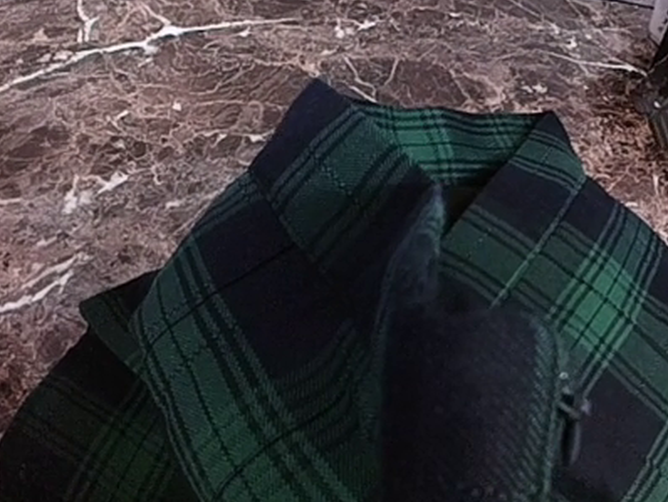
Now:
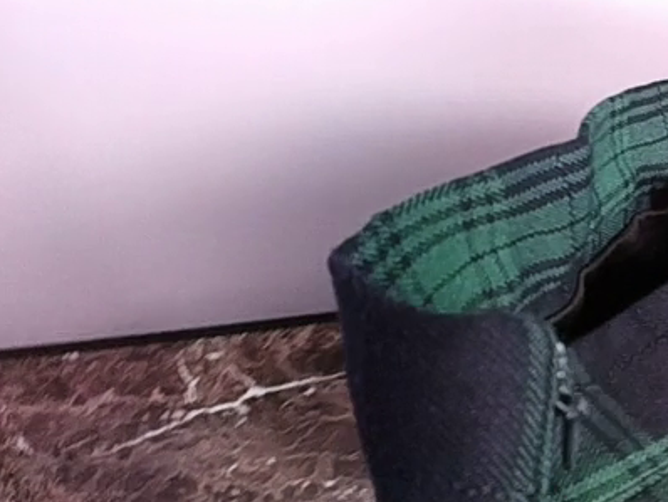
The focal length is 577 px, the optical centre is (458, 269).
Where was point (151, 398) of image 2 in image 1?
[32, 41]
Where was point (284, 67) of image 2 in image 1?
out of view
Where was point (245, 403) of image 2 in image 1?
[155, 43]
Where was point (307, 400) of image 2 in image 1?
[239, 42]
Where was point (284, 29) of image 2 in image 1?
out of view
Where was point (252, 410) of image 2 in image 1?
[162, 50]
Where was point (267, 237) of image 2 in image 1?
out of view
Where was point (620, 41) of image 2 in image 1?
out of view
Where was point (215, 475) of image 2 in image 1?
[97, 124]
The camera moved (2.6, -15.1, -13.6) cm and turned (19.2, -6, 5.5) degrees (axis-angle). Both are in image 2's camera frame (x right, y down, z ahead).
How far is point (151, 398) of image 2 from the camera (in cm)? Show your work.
Match in image 1: (32, 41)
Lens distortion: too large to triangulate
Depth ≈ 52.1 cm
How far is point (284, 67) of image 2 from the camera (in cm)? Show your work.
Match in image 1: out of view, so can't triangulate
Depth ≈ 49.5 cm
